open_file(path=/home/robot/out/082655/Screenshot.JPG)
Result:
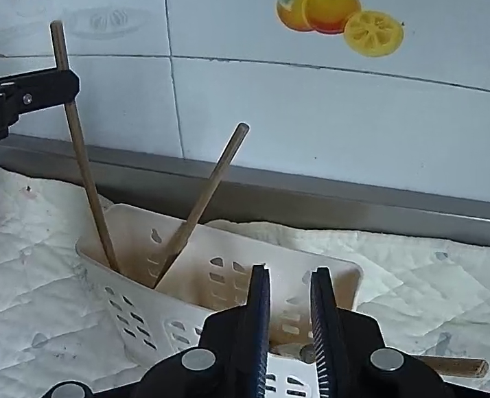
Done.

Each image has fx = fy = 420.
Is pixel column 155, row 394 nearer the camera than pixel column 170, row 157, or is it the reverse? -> Pixel column 155, row 394
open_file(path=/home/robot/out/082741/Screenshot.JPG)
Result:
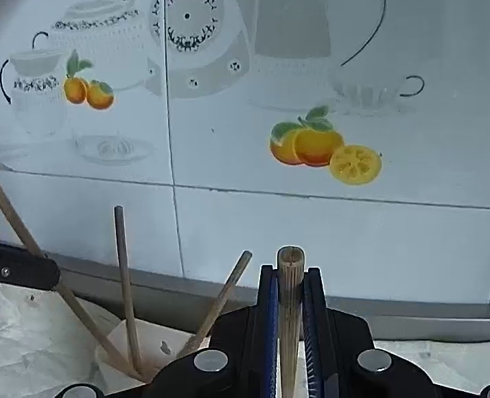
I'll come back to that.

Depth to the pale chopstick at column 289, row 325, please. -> 0.119 metres
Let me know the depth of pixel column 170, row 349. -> 0.344 metres
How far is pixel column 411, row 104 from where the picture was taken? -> 0.330 metres
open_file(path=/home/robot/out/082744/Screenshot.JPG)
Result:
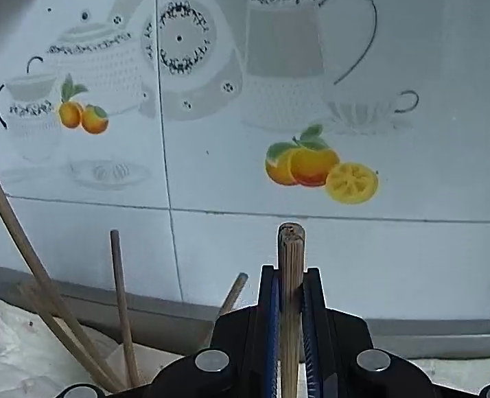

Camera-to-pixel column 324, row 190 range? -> 0.371 metres
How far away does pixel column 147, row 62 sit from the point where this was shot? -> 0.375 metres
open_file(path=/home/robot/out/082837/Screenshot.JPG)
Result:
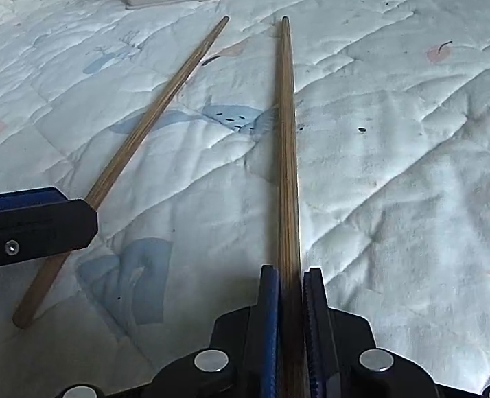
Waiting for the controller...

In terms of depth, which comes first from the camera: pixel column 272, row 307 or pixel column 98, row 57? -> Pixel column 272, row 307
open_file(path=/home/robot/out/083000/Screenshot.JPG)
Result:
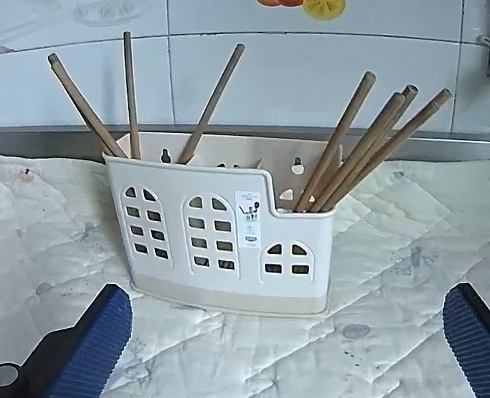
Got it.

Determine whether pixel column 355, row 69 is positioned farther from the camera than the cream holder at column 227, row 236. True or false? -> True
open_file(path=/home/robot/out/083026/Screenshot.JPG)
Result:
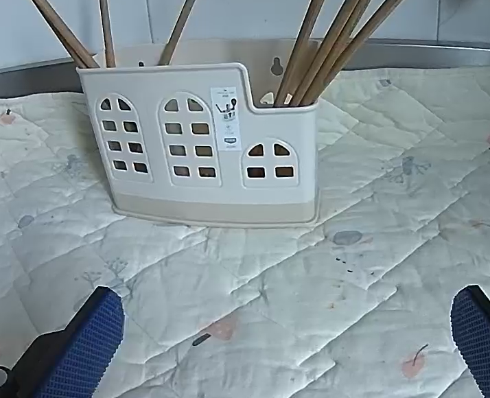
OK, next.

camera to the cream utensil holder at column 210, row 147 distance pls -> 0.324 metres
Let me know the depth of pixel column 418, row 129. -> 0.440 metres
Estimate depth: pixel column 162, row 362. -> 0.252 metres
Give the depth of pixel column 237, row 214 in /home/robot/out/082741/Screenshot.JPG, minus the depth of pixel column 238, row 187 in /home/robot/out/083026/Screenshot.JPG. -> 0.074 metres
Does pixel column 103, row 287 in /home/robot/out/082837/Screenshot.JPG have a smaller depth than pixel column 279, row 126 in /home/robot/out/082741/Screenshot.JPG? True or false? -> True
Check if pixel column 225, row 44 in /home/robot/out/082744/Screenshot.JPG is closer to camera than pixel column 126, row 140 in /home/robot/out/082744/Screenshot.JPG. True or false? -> True
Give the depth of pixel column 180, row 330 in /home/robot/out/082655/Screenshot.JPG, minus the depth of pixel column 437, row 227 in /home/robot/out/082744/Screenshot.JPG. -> -0.079 metres
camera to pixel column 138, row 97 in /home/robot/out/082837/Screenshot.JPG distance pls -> 0.238 metres
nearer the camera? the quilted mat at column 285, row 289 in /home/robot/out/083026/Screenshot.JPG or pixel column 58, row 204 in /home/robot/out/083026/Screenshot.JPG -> The quilted mat at column 285, row 289 in /home/robot/out/083026/Screenshot.JPG
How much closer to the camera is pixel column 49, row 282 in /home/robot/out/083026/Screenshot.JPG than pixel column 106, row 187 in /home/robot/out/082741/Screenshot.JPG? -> 0.132 metres
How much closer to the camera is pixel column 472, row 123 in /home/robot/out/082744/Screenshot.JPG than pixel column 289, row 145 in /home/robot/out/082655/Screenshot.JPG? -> 0.068 metres
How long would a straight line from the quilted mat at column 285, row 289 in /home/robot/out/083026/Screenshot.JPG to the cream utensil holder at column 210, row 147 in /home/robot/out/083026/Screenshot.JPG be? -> 0.121 metres
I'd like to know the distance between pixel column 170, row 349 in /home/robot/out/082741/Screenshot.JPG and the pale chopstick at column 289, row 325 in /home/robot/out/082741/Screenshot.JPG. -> 0.255 metres
